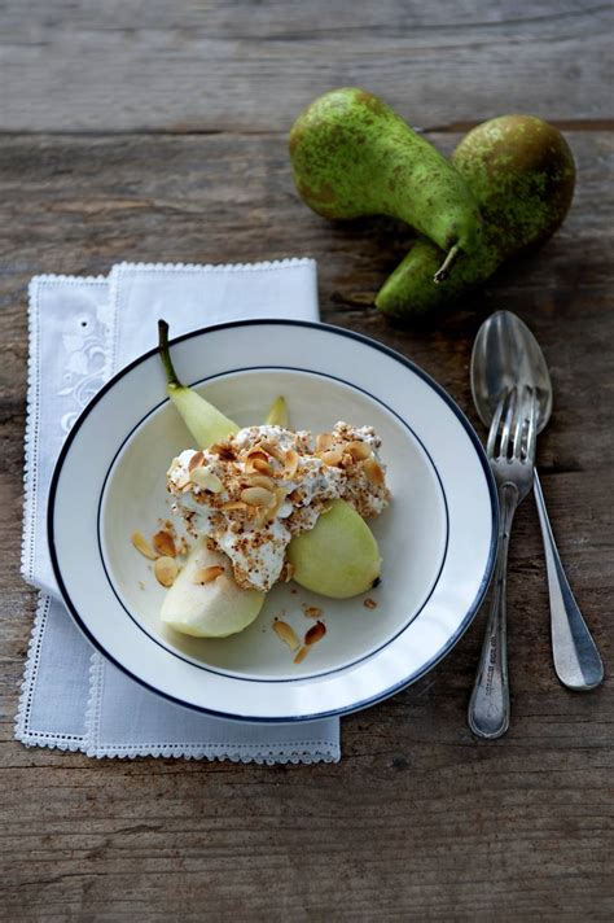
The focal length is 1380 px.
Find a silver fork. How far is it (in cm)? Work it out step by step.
Position in the image: (511, 494)
Endpoints: (487, 735), (516, 388)
Size in the image = √((516 − 487)² + (735 − 388)²) = 348 px
Actual size ≈ 17.4 cm
Distance = focal length × actual size / size in the image = 1380 × 17.4 / 348 = 69.0 cm
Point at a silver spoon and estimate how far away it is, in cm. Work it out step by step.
Position in the image: (490, 381)
Endpoints: (498, 311), (583, 690)
Size in the image = √((583 − 498)² + (690 − 311)²) = 388 px
Actual size ≈ 20.0 cm
Distance = focal length × actual size / size in the image = 1380 × 20.0 / 388 = 71.1 cm
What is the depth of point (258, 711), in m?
0.610
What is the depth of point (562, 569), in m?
0.682
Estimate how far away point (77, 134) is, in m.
0.782
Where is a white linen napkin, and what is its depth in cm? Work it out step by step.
Position in the image: (55, 403)
Endpoints: (128, 753), (132, 263)
Size in the image = √((132 − 128)² + (753 − 263)²) = 490 px
Actual size ≈ 25.0 cm
Distance = focal length × actual size / size in the image = 1380 × 25.0 / 490 = 70.4 cm
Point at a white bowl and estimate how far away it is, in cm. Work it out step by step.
Position in the image: (407, 530)
Endpoints: (49, 515), (492, 530)
Size in the image = √((492 − 49)² + (530 − 515)²) = 443 px
Actual size ≈ 21.0 cm
Distance = focal length × actual size / size in the image = 1380 × 21.0 / 443 = 65.4 cm
